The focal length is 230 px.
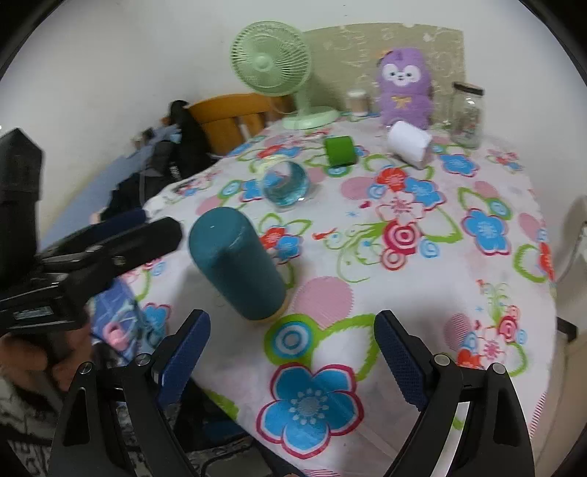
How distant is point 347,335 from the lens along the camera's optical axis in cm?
19.2

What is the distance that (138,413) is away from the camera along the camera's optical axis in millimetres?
43

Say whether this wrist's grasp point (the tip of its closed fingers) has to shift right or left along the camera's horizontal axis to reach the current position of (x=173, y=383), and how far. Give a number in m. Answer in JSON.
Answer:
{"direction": "left", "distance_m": 0.047}

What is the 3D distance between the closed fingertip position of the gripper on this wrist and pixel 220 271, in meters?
0.062

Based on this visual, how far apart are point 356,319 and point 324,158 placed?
0.318 meters

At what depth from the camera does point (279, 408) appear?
16.1cm

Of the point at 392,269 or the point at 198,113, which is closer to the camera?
the point at 392,269

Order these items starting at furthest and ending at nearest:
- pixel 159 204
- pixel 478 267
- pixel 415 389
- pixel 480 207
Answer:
pixel 159 204
pixel 480 207
pixel 478 267
pixel 415 389

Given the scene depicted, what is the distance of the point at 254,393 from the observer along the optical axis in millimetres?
174

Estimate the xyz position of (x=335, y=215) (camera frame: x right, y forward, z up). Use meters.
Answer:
(0.057, 0.295, 0.047)

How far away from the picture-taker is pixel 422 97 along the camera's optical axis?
364 millimetres

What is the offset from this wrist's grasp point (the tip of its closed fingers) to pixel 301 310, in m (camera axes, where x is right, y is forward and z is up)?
(0.008, 0.091, -0.022)

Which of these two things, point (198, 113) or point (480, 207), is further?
point (198, 113)

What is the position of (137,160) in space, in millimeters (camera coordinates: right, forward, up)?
(-968, 1083, 569)

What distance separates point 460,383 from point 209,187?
49.8 cm

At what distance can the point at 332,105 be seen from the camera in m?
0.602

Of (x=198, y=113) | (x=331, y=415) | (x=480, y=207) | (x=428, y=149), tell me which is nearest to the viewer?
(x=331, y=415)

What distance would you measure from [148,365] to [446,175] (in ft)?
1.383

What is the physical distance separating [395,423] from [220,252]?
0.191m

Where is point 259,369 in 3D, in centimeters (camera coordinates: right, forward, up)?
(-3.1, 18.9, -11.0)

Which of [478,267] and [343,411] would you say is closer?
[343,411]

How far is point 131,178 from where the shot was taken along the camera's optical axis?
1.003m

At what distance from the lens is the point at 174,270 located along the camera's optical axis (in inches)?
12.09

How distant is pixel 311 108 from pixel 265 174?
1.589 ft

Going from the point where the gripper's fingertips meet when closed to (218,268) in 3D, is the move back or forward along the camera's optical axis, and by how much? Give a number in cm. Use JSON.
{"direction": "forward", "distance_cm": 2.3}

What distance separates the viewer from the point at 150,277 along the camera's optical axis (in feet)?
1.022
